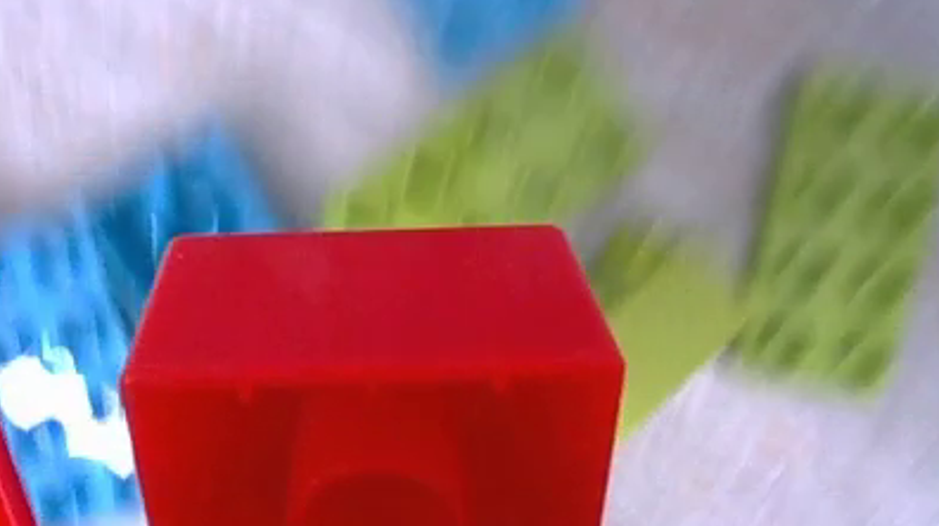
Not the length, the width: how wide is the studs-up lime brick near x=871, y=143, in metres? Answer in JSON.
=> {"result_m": 0.03}
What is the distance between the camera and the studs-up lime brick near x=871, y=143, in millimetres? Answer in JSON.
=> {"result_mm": 183}
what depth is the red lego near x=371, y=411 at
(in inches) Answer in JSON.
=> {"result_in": 2}
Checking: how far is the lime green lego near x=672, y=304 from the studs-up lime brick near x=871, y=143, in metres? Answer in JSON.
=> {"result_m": 0.06}
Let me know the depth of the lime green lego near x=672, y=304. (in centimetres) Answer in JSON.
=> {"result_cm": 17}
